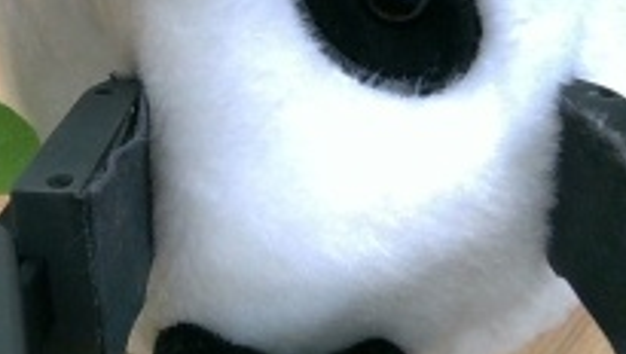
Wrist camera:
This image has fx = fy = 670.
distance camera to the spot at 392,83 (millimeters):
96
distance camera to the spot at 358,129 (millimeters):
95
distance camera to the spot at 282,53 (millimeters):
92
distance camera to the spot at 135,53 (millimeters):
90
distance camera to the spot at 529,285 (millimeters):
107
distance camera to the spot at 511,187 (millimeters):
95
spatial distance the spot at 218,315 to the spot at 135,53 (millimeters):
40
